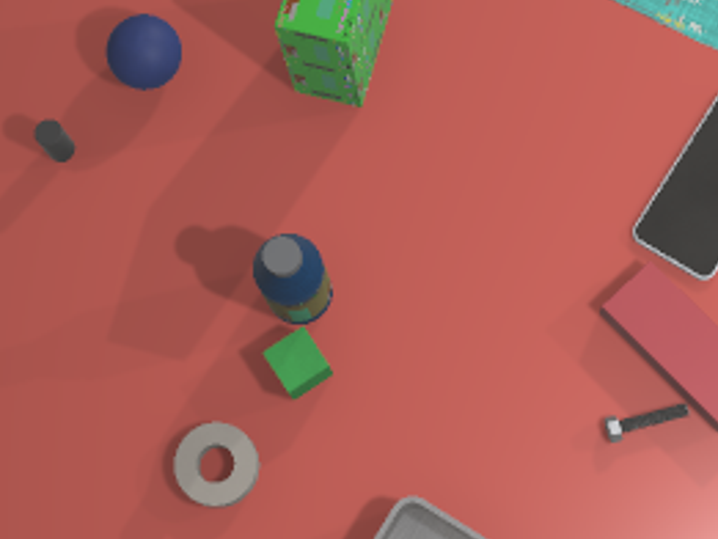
is the spot at pixel [444, 521] closer than 1.8 m to the camera
Answer yes or no. -> Yes.
Guess how far the block at [686, 347] is from the lens. (in metres) -> About 1.35 m.
camera to the ball at [144, 50] distance pls
(in metres) -> About 1.41 m.
Is the box at [334, 9] less than 0.8 m away from where the picture was taken? Answer yes or no. -> No.
The spot at pixel [436, 515]: less than 3 m from camera? Answer yes or no. -> Yes.
What distance separates the spot at pixel [306, 78] from the camera, in metres? -> About 1.41 m.
